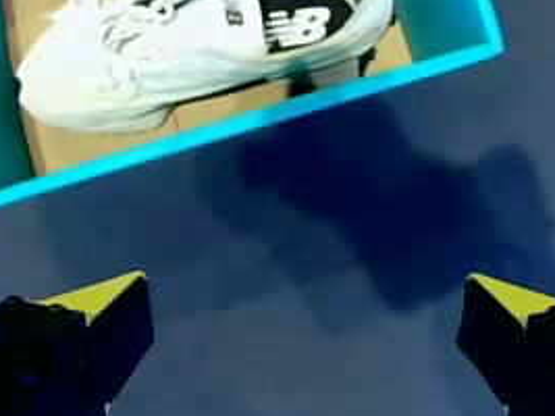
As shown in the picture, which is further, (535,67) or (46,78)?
(535,67)

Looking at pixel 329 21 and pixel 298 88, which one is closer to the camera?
pixel 329 21

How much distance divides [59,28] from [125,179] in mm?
144

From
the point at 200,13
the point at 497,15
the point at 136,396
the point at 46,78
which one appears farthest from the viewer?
the point at 136,396

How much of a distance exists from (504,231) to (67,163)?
413 millimetres

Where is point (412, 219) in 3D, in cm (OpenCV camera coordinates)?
(12.1, 1.3, 38.2)

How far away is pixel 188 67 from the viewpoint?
0.828 ft

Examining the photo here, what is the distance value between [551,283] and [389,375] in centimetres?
19.8

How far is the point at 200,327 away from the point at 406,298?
0.192m

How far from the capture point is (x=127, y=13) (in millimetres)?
252

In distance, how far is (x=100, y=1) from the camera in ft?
0.827

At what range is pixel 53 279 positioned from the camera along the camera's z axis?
0.382m

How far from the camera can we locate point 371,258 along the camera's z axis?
0.387 metres

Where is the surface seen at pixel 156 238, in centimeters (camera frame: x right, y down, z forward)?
(-10.6, 2.9, 37.7)

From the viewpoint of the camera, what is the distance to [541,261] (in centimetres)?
39.9

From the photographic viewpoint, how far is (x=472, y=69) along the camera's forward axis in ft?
1.178

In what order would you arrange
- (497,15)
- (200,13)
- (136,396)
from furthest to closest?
(136,396)
(497,15)
(200,13)

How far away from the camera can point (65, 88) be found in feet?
0.921

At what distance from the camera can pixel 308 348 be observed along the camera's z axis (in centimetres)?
40.2

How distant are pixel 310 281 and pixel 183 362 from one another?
14.7 centimetres

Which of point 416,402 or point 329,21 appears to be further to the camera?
point 416,402

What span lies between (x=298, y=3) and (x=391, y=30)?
97mm

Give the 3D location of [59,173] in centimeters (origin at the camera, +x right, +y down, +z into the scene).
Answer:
(-12.2, -1.4, 22.4)
